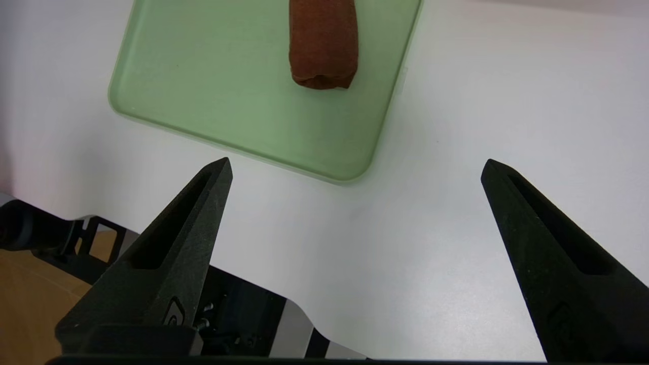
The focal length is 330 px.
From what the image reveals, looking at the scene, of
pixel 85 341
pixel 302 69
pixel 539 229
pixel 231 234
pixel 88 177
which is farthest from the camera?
pixel 88 177

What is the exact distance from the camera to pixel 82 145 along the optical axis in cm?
47.4

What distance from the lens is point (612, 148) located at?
11.95 inches

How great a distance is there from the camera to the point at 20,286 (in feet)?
4.839

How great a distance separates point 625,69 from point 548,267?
343mm

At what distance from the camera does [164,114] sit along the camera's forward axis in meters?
0.437

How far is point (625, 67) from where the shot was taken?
12.08 inches

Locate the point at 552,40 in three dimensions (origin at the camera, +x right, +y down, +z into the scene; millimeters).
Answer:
(224, -143, 325)

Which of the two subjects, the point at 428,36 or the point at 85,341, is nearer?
the point at 85,341

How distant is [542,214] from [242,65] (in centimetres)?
39.3

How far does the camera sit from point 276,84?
39.6cm

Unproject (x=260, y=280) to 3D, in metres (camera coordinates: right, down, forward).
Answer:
(-0.078, 0.112, 0.383)

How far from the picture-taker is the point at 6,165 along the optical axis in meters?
0.511

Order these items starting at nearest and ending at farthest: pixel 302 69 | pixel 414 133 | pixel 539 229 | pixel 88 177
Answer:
pixel 539 229 → pixel 302 69 → pixel 414 133 → pixel 88 177

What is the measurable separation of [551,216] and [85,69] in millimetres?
605

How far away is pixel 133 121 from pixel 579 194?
53.5 cm

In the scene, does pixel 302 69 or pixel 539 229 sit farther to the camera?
pixel 302 69

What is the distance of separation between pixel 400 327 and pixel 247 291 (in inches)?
10.53

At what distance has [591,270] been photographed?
77 mm

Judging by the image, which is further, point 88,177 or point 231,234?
point 88,177

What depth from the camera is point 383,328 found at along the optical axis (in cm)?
34.3

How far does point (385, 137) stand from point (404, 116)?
0.030 metres

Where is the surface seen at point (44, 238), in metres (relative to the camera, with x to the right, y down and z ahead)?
(-0.487, 0.092, 0.561)
